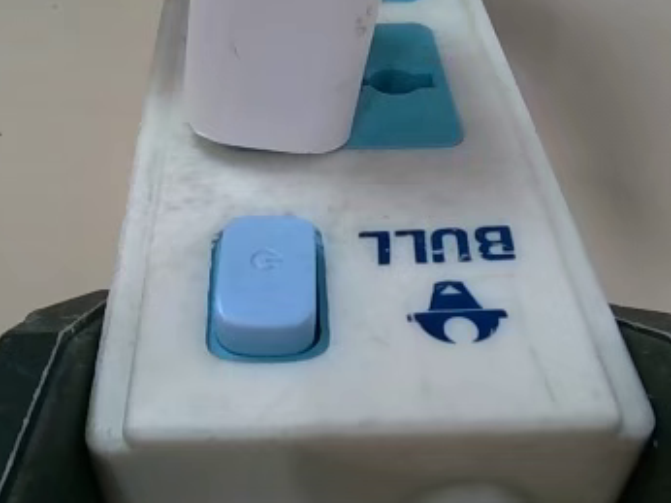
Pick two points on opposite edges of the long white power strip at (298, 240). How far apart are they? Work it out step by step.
Real span ≈ 5.6 cm
Endpoints: (109, 303), (546, 159)
Span in the image = sqrt((546 - 109)^2 + (303 - 159)^2) = 460 px
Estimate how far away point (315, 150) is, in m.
0.095
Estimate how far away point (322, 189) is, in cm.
9.2
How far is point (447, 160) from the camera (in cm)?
9.5
